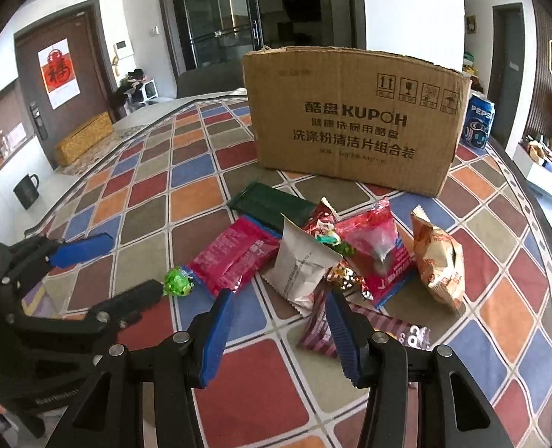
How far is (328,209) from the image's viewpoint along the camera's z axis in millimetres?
199

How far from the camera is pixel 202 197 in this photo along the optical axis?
27.3 centimetres

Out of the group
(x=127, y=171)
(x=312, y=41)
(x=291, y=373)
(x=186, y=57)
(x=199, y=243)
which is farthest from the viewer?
(x=312, y=41)

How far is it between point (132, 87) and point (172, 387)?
7.810ft

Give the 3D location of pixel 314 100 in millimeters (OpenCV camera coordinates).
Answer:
(37, -123, 203)

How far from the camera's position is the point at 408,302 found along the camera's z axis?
0.150 m

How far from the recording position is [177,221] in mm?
248

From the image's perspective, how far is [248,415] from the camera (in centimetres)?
10.6

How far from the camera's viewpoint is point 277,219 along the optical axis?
0.717 ft

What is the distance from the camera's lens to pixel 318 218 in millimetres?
190

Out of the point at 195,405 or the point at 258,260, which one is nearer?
the point at 195,405

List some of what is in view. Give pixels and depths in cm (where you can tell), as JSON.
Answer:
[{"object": "white packet", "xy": [303, 266], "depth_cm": 14.1}, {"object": "striped purple packet", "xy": [316, 333], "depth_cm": 13.7}, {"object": "Pepsi can", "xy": [480, 122]}, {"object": "orange crisp bag", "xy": [439, 262], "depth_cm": 12.2}, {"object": "red bag", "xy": [378, 243], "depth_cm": 15.2}]

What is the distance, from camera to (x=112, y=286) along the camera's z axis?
19.0 centimetres

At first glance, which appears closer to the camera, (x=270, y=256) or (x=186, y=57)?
(x=270, y=256)

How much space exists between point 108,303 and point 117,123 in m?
1.092

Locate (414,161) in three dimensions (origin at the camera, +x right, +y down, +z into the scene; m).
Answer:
(0.145, -0.067, 0.205)

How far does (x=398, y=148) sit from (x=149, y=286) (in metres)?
0.245

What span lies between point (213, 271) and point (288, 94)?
18.3cm
